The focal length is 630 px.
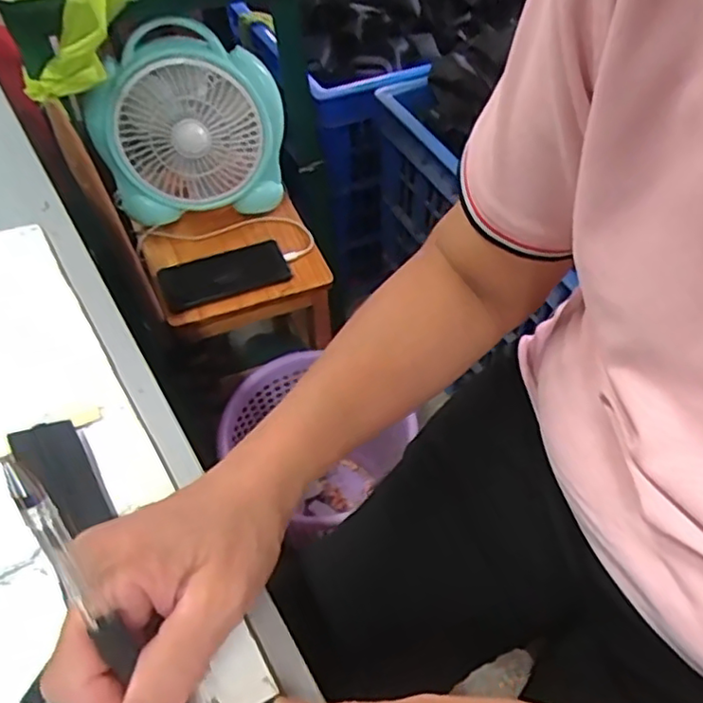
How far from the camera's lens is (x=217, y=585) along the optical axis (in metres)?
0.240

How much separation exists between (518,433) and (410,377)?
5.62 inches

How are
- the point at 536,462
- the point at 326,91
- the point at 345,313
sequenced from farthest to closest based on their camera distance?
the point at 345,313 → the point at 326,91 → the point at 536,462

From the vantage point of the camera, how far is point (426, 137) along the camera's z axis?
40.74 inches

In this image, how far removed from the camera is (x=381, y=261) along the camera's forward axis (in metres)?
1.316

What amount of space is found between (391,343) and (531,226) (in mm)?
97

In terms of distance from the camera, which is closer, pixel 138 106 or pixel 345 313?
pixel 138 106

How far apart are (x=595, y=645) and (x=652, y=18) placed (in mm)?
377

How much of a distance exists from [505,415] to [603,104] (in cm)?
26.7

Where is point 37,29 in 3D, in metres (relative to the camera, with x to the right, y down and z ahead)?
(-0.329, -0.338, 0.713)

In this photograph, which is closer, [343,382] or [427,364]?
[343,382]

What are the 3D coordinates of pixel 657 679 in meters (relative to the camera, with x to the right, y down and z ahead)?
(0.174, 0.187, 0.338)

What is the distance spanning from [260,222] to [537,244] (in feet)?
2.126

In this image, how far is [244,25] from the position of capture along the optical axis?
3.938 ft

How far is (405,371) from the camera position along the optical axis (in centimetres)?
35.3

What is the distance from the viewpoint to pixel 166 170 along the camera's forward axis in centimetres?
86.8

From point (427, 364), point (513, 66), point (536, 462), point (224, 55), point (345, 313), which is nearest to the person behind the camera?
point (513, 66)

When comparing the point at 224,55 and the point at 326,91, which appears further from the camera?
the point at 326,91

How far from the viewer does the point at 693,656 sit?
306mm

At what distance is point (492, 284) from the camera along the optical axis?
1.229 ft

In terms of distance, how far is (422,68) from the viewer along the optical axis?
1.061 m

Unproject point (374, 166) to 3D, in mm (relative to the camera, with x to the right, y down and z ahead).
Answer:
(44, -335, 1170)

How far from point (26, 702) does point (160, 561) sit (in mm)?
98
